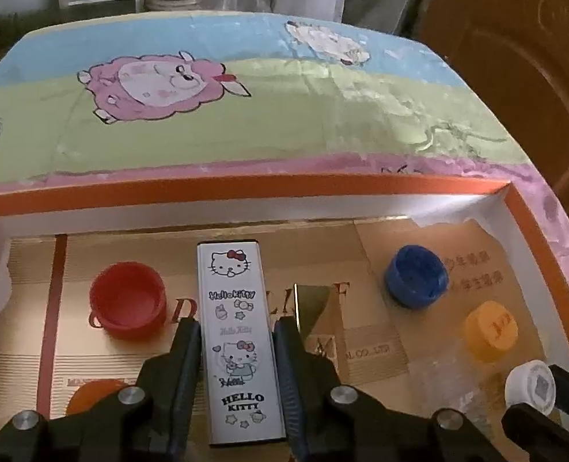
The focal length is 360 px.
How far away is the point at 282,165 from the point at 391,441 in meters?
0.166

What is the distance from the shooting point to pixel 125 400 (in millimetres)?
71

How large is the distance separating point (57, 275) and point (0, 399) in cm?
6.2

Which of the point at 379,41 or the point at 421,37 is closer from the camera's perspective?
the point at 379,41

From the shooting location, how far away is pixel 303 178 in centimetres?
15.5

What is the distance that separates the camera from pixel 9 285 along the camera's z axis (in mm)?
123

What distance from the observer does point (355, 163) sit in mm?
219

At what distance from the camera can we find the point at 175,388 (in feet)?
0.262

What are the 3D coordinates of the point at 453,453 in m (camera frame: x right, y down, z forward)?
(0.037, 0.045, 0.057)

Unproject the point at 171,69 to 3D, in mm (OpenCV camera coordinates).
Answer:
(-87, -131, 253)

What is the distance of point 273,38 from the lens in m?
0.320

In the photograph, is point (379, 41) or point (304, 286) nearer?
point (304, 286)

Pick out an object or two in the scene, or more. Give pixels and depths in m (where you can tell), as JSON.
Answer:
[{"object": "orange cap", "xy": [96, 394]}, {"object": "red cap", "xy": [128, 300], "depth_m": 0.126}, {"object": "white Hello Kitty box", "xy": [241, 340], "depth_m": 0.116}, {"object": "orange-rimmed tray", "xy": [243, 187], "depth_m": 0.151}]

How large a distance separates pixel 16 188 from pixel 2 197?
5.2 centimetres

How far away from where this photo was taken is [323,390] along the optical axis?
0.270 feet

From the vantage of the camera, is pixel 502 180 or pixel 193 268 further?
pixel 502 180

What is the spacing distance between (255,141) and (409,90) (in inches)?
7.64

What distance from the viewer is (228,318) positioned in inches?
4.72
